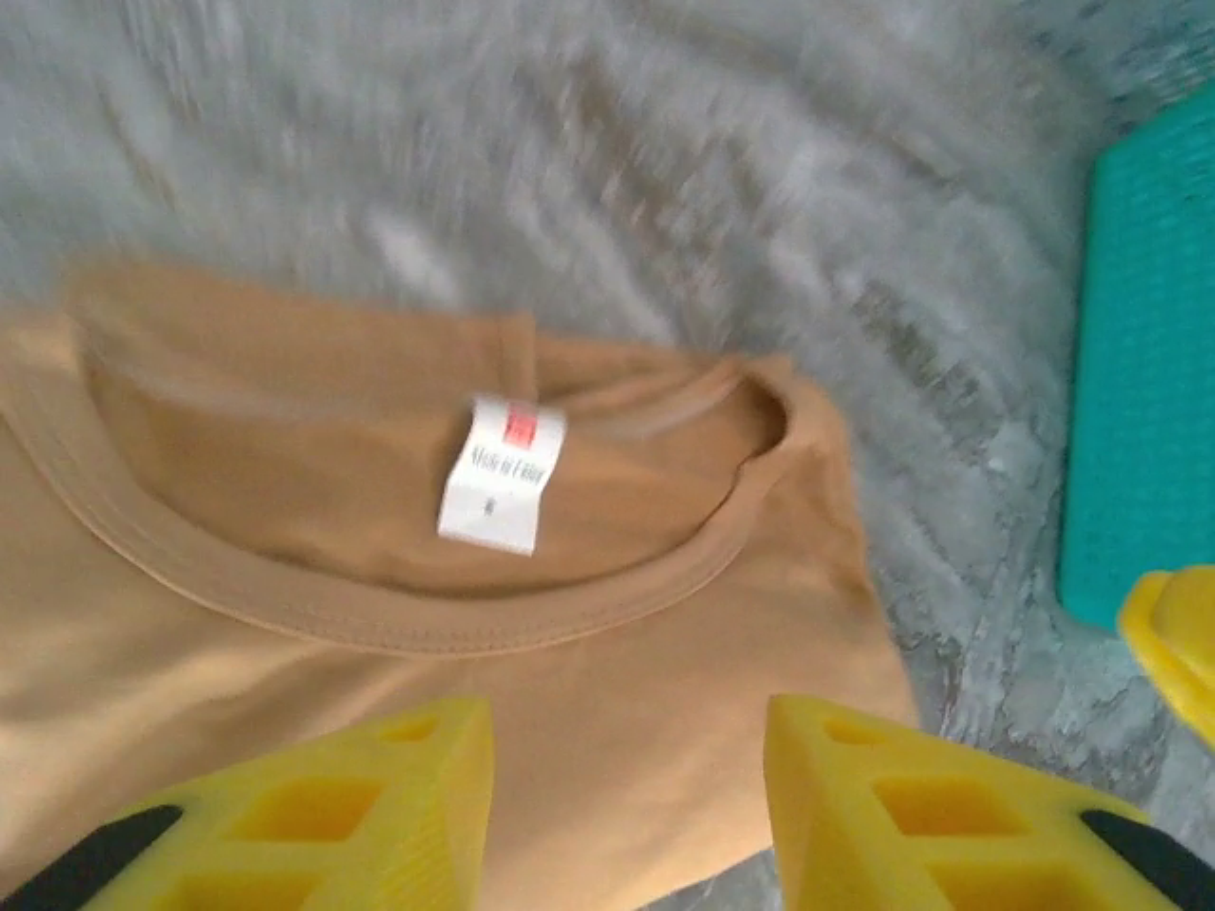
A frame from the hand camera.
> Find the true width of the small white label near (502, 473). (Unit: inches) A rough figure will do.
It measures about 1 in.
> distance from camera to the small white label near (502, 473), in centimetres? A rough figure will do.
Estimated at 17 cm.
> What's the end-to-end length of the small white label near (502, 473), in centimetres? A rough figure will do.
3 cm, roughly.
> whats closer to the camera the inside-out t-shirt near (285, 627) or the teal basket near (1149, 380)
The inside-out t-shirt is nearer.
